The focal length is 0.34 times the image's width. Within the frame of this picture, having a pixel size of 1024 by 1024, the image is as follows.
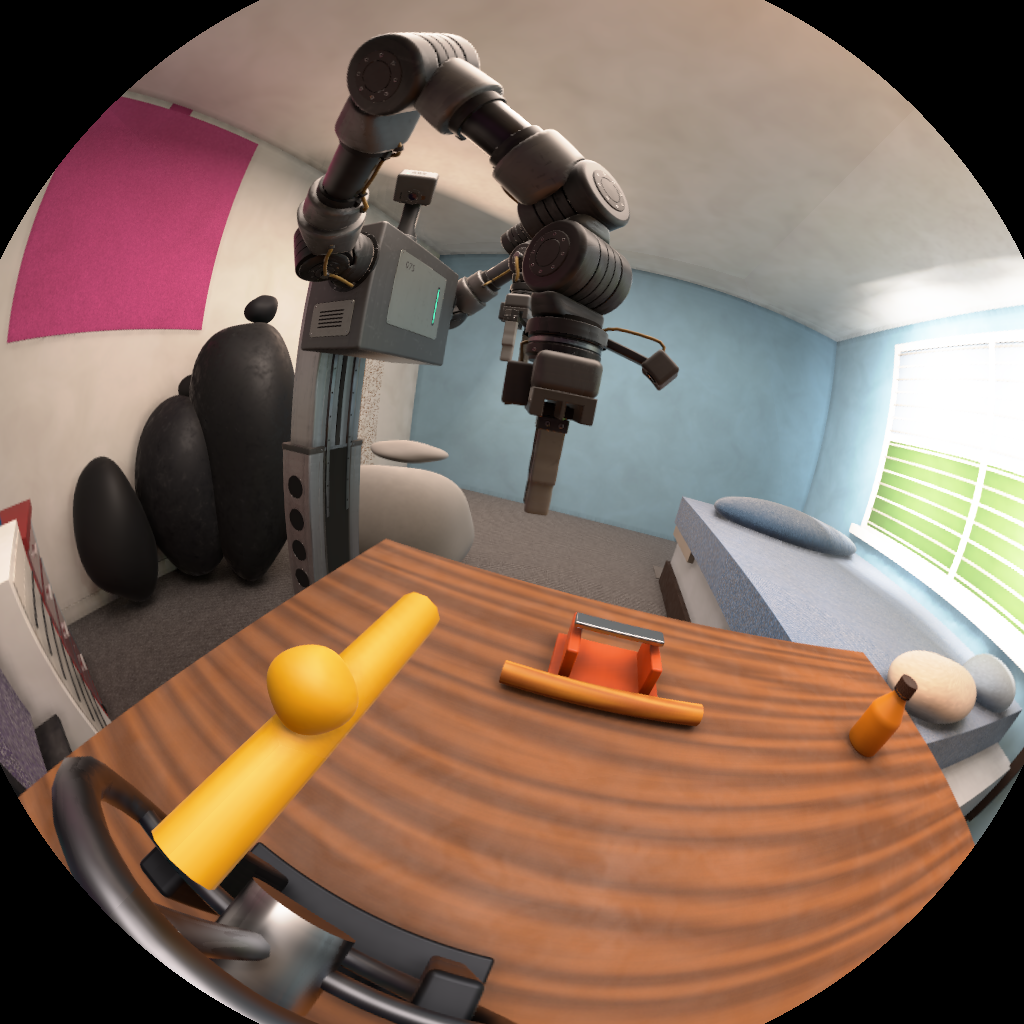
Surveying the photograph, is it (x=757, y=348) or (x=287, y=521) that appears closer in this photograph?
(x=287, y=521)

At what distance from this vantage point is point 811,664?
378 millimetres

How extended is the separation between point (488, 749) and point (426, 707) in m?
0.072

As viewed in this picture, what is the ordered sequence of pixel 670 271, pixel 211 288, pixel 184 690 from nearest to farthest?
1. pixel 184 690
2. pixel 211 288
3. pixel 670 271

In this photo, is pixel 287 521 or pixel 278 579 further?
pixel 278 579

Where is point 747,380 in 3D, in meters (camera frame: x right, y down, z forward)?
(2.316, -1.293, 2.663)

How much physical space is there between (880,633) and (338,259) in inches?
74.57

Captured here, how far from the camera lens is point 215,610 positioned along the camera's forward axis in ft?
3.914

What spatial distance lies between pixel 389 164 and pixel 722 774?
296.4 centimetres

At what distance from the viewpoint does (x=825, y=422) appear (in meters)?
2.480

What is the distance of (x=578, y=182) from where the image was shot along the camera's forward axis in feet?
0.598

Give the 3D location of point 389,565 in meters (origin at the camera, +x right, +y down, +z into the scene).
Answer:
(-0.192, 0.084, 0.512)

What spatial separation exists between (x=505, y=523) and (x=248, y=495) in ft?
6.953

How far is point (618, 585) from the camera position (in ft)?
7.381

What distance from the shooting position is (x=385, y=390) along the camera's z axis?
10.124ft

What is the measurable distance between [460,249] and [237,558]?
3.507 meters

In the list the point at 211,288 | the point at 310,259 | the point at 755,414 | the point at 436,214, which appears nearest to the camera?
the point at 310,259

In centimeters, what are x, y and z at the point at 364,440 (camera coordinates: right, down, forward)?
(-139.3, -67.5, 300.0)

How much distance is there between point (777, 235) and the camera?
123.3 cm

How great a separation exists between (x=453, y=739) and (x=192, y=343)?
2.192 m

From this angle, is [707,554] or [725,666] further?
[707,554]

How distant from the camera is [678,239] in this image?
1.845m

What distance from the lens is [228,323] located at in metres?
1.300
